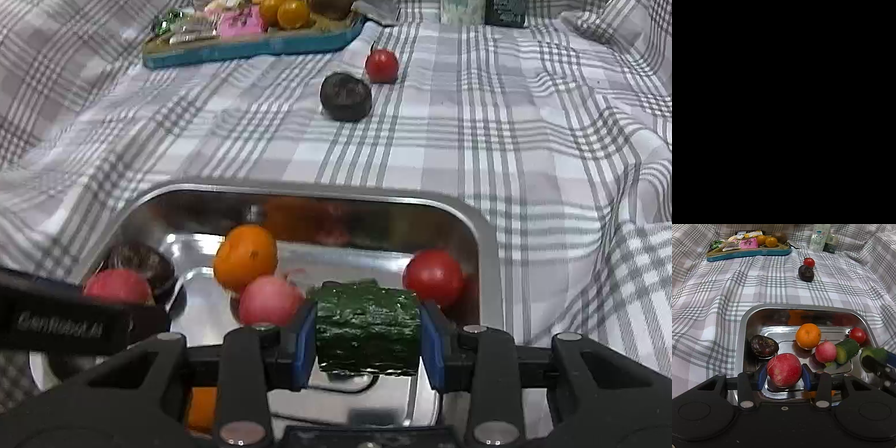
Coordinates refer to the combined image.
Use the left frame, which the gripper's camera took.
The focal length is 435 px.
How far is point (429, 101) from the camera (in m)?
0.39
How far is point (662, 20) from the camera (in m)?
0.38
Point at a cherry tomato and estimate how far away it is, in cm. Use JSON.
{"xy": [433, 277], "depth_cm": 23.4}
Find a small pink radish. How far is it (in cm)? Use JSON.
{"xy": [268, 300], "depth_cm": 21.9}
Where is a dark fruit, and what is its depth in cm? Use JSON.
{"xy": [345, 97], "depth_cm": 36.2}
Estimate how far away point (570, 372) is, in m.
0.07
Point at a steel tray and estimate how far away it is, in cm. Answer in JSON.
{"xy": [483, 241], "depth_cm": 24.2}
